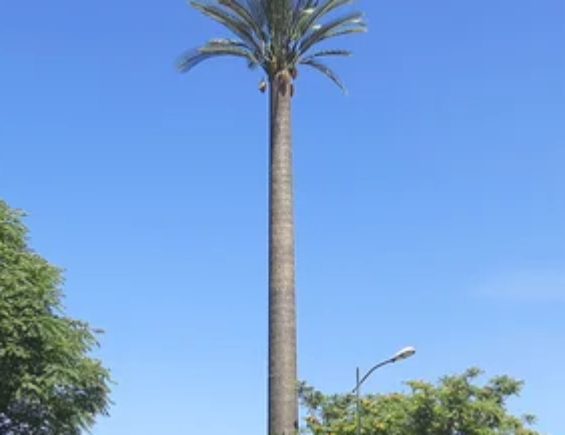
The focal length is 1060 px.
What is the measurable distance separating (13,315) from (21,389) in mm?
2107

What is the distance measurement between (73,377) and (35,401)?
51.6 inches

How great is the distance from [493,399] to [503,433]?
1.14 m

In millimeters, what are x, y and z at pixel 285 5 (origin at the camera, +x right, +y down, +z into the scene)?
(110, -7794, 38557)

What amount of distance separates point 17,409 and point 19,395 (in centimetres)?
155

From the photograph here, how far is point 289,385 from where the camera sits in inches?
1383

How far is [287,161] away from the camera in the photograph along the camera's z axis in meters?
37.7

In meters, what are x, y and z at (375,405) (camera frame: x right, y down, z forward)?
(2.88, 5.83, 33.41)

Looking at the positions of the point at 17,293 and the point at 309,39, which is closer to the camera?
the point at 17,293

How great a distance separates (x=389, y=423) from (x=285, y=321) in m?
5.07

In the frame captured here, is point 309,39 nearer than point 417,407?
No

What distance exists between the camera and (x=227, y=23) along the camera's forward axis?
3887 cm

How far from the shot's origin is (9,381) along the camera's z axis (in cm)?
3035

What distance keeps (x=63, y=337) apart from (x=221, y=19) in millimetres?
14024

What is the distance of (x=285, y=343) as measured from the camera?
35.3 metres

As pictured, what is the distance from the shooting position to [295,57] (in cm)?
3858

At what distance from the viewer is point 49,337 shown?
30405 millimetres

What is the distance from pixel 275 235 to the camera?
120 ft

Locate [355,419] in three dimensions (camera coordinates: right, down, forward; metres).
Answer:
(2.28, 6.31, 33.64)

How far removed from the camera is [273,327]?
3551 cm
